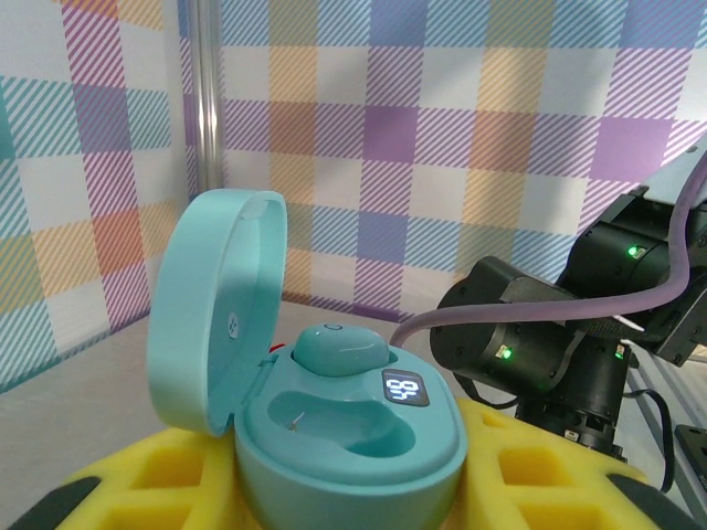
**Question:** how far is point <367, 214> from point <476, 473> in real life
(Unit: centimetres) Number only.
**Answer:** 71.5

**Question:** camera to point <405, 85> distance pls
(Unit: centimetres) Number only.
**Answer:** 68.4

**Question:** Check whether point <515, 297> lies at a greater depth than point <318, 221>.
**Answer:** No

